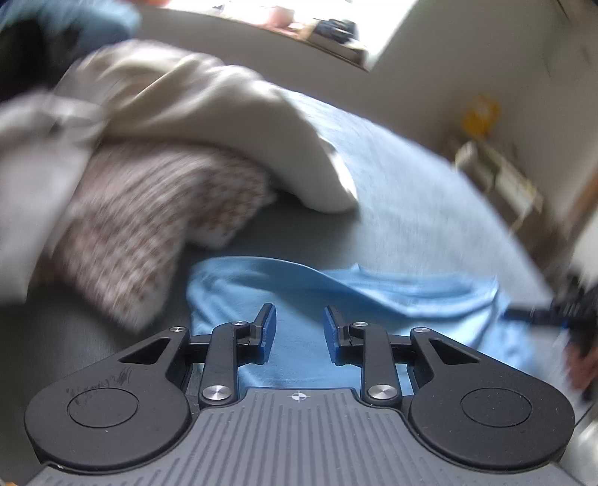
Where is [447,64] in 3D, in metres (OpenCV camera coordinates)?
(0.867, -1.069, 1.224)

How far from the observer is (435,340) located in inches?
3.45

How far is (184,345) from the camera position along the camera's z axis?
3.46 inches

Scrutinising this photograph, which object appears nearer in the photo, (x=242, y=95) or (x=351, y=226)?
(x=242, y=95)

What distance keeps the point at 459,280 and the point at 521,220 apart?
4.081ft

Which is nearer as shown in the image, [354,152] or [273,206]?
[273,206]

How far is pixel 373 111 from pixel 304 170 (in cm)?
141.9

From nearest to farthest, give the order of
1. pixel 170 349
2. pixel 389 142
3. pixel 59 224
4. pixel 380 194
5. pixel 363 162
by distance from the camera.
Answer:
1. pixel 170 349
2. pixel 59 224
3. pixel 380 194
4. pixel 363 162
5. pixel 389 142

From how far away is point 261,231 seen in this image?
10.78 inches

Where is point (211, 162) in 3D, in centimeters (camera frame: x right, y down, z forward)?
(-7.5, -7.1, 22.2)

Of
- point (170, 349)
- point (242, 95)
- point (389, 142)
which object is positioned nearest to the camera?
point (170, 349)

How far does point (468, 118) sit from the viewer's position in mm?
1424

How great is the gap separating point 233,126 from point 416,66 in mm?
1540

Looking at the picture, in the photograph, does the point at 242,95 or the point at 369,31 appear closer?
the point at 242,95

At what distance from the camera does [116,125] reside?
218 mm

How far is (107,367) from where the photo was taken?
6.2 cm

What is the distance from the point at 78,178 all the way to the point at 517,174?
171.4 centimetres

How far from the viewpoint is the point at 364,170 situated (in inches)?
19.92

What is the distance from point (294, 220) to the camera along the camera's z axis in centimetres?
30.7

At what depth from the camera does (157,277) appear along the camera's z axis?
0.173 meters

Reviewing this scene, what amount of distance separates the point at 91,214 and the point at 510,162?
75.50 inches

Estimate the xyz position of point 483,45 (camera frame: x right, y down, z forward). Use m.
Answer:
(1.122, -1.230, 1.098)

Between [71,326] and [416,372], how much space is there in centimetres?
20.1
